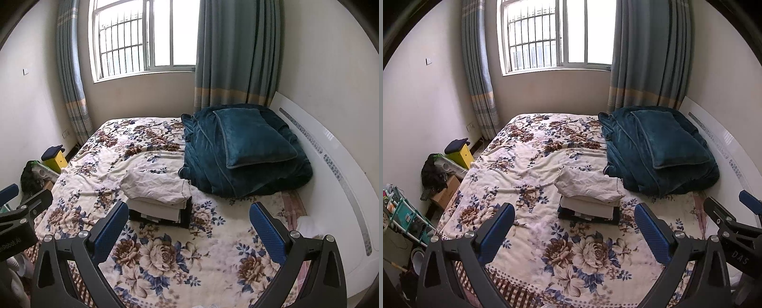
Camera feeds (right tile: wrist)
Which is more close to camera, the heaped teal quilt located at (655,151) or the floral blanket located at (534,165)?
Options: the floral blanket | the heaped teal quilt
the heaped teal quilt

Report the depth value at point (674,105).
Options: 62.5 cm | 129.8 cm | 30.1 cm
129.8 cm

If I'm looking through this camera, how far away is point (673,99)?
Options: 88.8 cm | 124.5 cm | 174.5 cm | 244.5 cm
124.5 cm

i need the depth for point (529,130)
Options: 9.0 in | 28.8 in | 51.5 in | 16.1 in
51.5 in

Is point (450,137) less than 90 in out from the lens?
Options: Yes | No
Yes

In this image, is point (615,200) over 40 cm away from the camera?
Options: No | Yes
Yes

